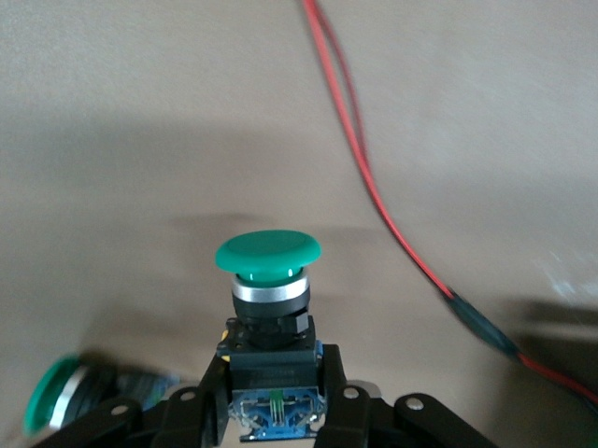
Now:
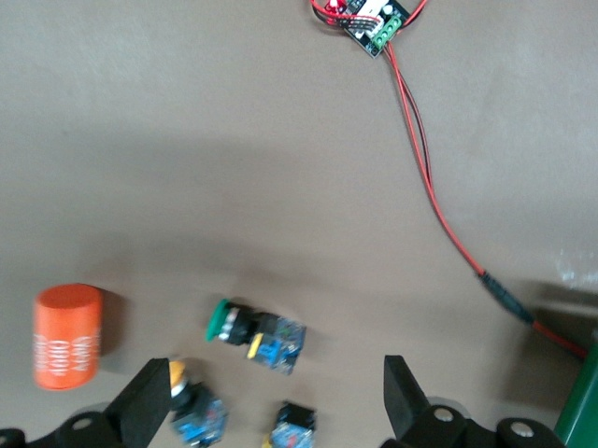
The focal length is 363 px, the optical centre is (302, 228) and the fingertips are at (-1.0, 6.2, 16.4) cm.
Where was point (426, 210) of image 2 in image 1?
[364, 203]
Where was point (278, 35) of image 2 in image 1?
out of view
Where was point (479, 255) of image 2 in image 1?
[442, 267]
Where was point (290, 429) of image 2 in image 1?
out of view
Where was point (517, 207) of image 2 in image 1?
[491, 197]
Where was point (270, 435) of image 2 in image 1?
out of view
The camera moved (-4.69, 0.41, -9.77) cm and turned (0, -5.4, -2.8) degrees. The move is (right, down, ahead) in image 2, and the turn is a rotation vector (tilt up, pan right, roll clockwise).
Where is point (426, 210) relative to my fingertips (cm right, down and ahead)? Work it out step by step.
In image 1: (364, 203)
Lens distortion: small
Without the rotation = (364, 203) rotated by (0, 5.4, 2.8) degrees = (401, 206)
Shift in x = 401 - 426 = -25 px
Pixels from centre = 401 - 302 = 99 px
Depth = (focal length * move right - pixels from centre * move ahead) / shift = (363 * (-4.69) - 99 * (-9.77)) / (-25) = (-1702.47 - (-967.23)) / (-25) = -735.24 / (-25) = 29.4 cm
Right of the camera = (x - centre x) * depth / focal length = (426 - 302) * 29.4 / 363 = 10.0 cm
Down from the camera = (y - centre y) * depth / focal length = (210 - 228) * 29.4 / 363 = -1.5 cm
Offset = (right, down, depth) - fingertips = (10.0, -1.5, 29.4) - (-1.0, 6.2, 16.4) = (11.0, -7.7, 13.0) cm
Between the fingers? no
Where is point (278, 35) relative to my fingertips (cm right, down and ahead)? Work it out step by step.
In image 1: out of view, so can't triangulate
Depth ~ 26.1 cm
Right of the camera = (x - centre x) * depth / focal length = (278 - 302) * 26.1 / 363 = -1.7 cm
Down from the camera = (y - centre y) * depth / focal length = (35 - 228) * 26.1 / 363 = -13.9 cm
Offset = (right, down, depth) - fingertips = (-1.7, -13.9, 26.1) - (-1.0, 6.2, 16.4) = (-0.7, -20.1, 9.7) cm
Between the fingers? no
